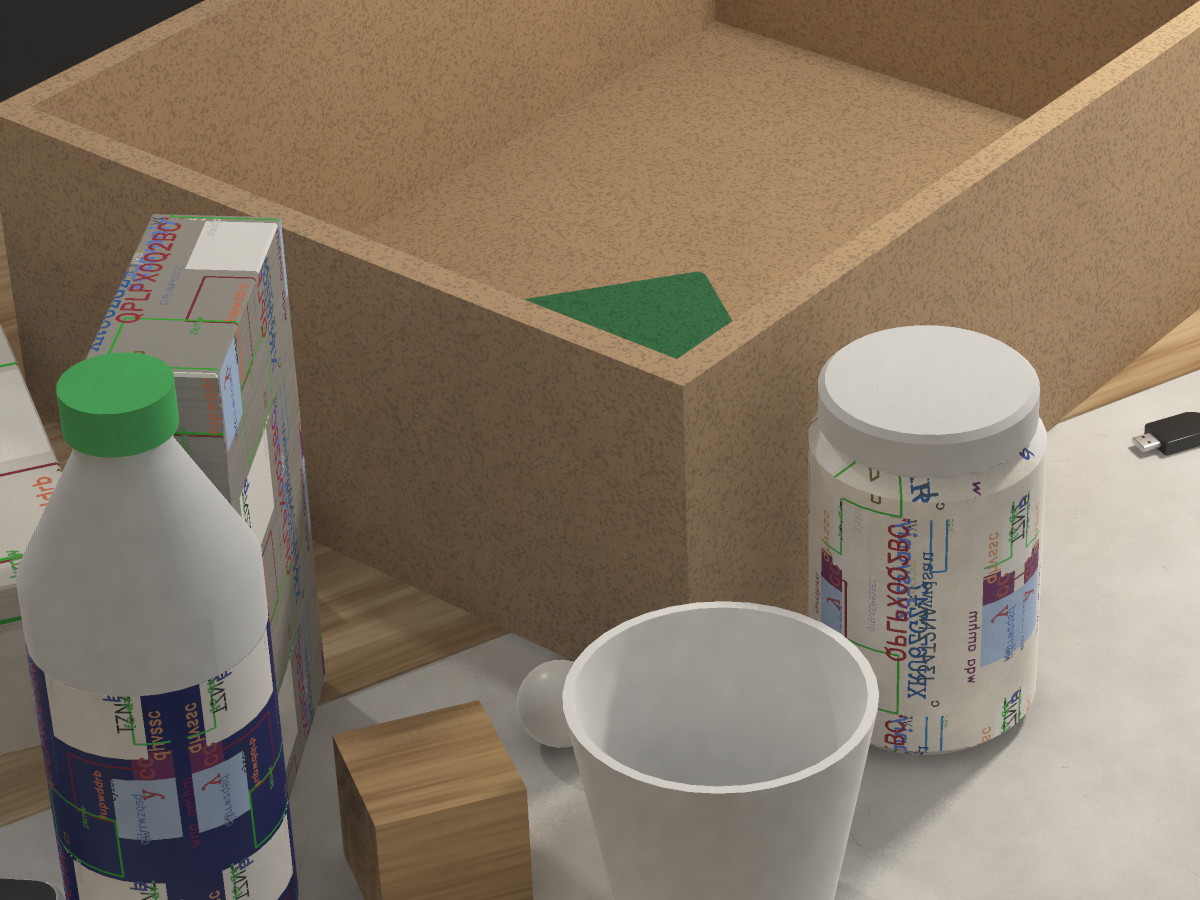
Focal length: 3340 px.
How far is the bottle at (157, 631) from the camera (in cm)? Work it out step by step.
True size ≈ 6.4 cm
Endpoints: (26, 646), (268, 619)
Size in the image = √((268 - 26)² + (646 - 619)²) = 244 px
Distance = focal length × true size / size in the image = 3340 × 6.4 / 244 = 87.6 cm
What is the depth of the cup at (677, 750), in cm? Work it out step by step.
True size ≈ 7.9 cm
Endpoints: (574, 750), (867, 750)
Size in the image = 867 - 574 = 293 px
Distance = focal length × true size / size in the image = 3340 × 7.9 / 293 = 90.1 cm
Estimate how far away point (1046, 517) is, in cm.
111.8
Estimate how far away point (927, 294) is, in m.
1.063
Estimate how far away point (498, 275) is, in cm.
125.9
